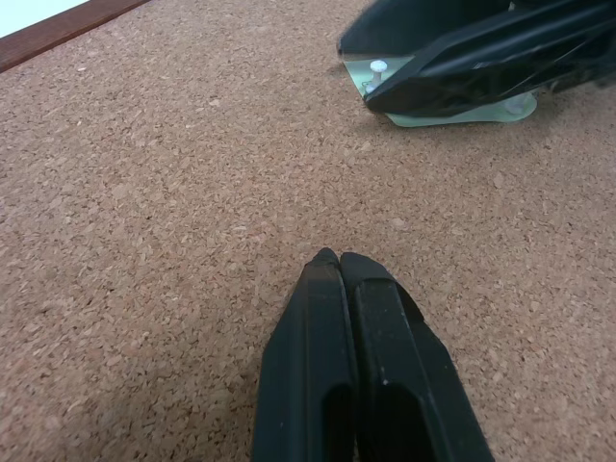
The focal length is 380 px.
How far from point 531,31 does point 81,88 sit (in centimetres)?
15.6

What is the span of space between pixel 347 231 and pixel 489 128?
0.084 metres

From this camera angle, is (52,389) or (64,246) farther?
(64,246)

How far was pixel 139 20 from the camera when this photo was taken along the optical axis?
17.8 cm

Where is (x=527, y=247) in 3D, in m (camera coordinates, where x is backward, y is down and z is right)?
(-0.118, 0.004, 0.069)

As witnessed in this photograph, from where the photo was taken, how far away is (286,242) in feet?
0.361

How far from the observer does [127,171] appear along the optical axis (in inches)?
4.72

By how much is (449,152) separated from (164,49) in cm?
12.8

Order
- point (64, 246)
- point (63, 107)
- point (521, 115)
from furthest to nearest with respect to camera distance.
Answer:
1. point (521, 115)
2. point (63, 107)
3. point (64, 246)

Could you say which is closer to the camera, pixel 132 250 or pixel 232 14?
pixel 132 250

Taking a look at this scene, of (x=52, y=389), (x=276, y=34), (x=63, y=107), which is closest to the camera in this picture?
(x=52, y=389)

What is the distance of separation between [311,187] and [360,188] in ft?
0.054

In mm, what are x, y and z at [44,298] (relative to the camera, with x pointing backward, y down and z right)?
(-93, 16, -65)

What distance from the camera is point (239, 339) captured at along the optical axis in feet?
0.301

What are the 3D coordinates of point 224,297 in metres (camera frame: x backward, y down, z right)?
(-0.098, 0.016, -0.021)

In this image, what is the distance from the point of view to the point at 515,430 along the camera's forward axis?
8.6 centimetres

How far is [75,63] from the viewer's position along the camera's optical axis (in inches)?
6.01

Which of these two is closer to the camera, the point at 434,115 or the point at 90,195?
the point at 90,195

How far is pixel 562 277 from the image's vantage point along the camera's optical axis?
0.112 meters

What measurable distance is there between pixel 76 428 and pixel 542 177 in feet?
0.524

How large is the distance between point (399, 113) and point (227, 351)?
0.340ft

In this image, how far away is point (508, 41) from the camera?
0.367ft

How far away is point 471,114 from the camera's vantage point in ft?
0.499
